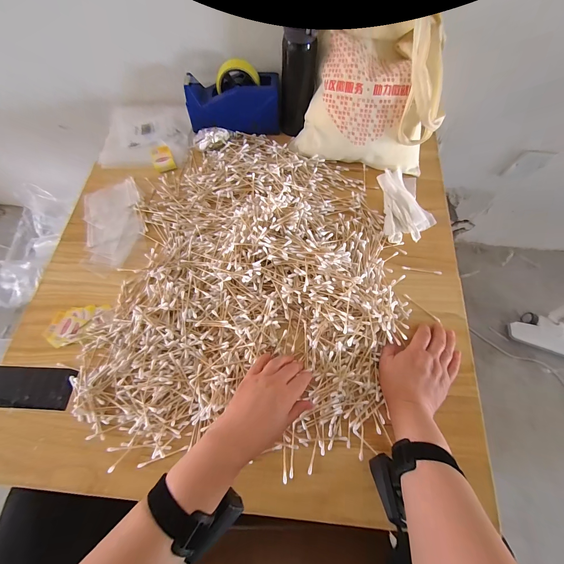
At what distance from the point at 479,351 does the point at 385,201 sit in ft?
2.471

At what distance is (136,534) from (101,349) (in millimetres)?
272

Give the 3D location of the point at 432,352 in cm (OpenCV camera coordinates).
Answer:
(23.1, 10.8, 39.0)

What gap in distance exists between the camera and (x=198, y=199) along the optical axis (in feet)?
1.702

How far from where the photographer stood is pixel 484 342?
35.45 inches

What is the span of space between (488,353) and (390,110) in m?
0.882

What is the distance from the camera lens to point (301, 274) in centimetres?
42.2

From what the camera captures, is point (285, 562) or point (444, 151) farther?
point (444, 151)

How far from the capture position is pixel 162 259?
46.8 centimetres

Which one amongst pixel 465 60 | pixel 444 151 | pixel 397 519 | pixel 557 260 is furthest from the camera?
pixel 557 260

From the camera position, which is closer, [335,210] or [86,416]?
[86,416]

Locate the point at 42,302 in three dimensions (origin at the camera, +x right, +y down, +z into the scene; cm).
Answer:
(-43.6, 3.8, 46.1)

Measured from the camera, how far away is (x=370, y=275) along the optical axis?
449 mm

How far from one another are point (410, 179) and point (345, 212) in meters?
0.175

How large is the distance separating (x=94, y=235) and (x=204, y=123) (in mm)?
338

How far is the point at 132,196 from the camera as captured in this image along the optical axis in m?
0.531

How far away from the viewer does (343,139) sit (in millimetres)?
507

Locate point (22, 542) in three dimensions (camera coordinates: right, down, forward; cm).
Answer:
(-37.7, 37.9, 36.9)

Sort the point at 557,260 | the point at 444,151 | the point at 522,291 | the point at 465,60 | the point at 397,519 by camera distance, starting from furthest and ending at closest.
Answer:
the point at 522,291 > the point at 557,260 > the point at 444,151 > the point at 465,60 > the point at 397,519

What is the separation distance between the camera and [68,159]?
1.113 metres

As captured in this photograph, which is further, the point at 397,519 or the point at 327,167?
the point at 327,167

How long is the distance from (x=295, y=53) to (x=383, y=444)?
66.9 centimetres

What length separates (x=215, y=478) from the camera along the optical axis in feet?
0.869
